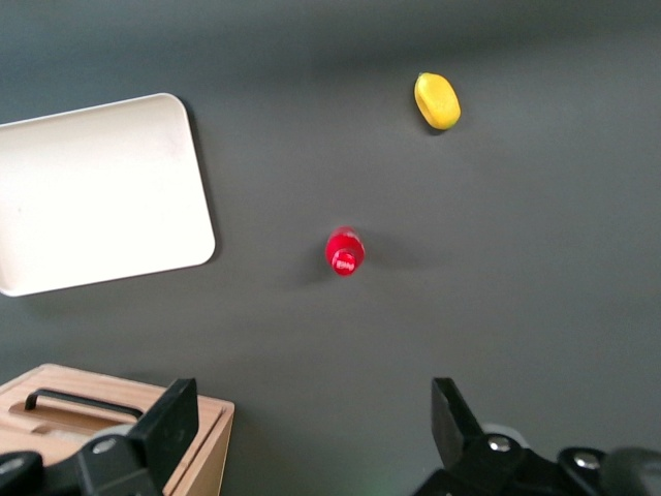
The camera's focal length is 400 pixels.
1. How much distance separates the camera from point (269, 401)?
66.9 centimeters
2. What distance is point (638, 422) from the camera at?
66.9 centimeters
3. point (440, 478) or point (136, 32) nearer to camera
Point (440, 478)
